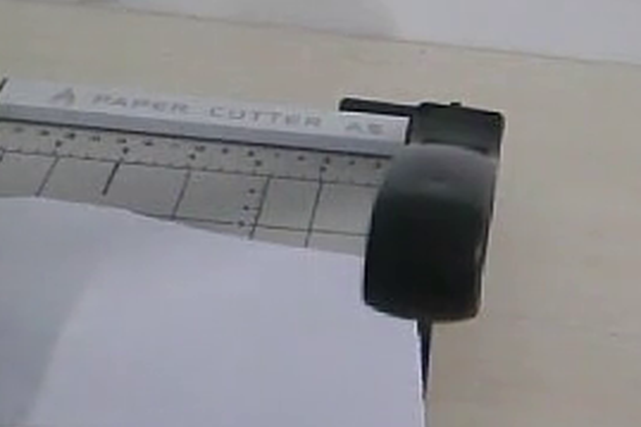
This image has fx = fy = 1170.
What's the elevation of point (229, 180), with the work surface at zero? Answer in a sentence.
Its height is 0.037 m.
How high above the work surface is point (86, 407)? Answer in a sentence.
It's 0.042 m up.
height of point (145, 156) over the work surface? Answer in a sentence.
Its height is 0.037 m.
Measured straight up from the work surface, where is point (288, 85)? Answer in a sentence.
Its height is 0.000 m.
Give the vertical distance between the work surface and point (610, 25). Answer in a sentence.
Its height is 0.020 m.
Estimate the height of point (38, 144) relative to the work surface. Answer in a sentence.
It's 0.037 m up.
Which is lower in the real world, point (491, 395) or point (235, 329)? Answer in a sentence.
It's point (491, 395).
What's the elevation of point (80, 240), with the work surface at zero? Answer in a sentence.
Its height is 0.037 m.
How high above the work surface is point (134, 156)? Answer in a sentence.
Its height is 0.037 m.
